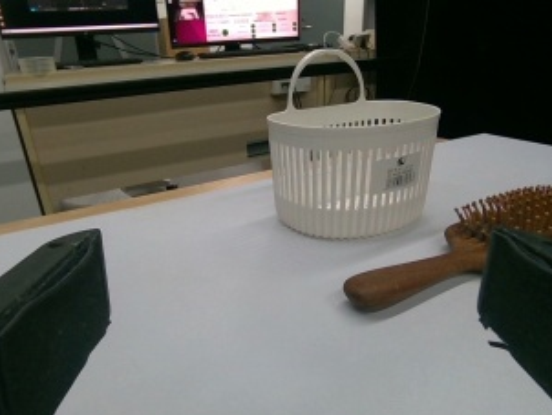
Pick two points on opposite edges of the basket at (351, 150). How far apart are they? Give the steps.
True span: about 14.4 cm
Opposite edges: (268, 132), (430, 161)
Span in pixels = sqrt((430 - 268)^2 + (161 - 132)^2) = 165 px
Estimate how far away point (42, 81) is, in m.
1.208
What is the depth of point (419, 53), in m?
1.360
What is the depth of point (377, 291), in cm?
25.7
